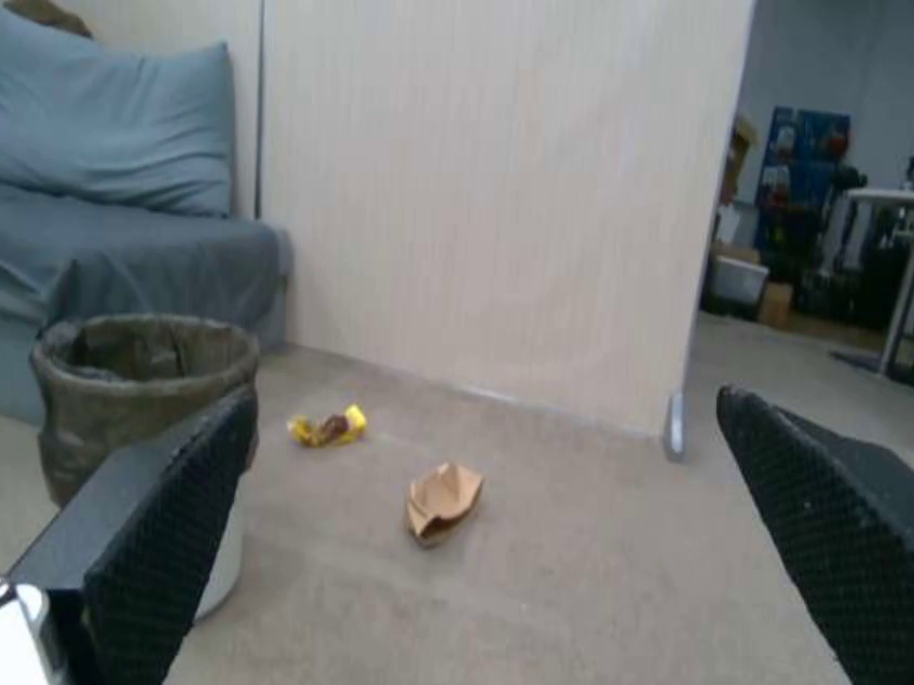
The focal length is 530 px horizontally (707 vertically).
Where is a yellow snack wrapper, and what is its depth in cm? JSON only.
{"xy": [339, 429], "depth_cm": 120.6}
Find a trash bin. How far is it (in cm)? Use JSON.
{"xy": [134, 395], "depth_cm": 54.9}
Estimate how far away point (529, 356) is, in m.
1.582
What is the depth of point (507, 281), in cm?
155.0
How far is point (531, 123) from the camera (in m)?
1.433
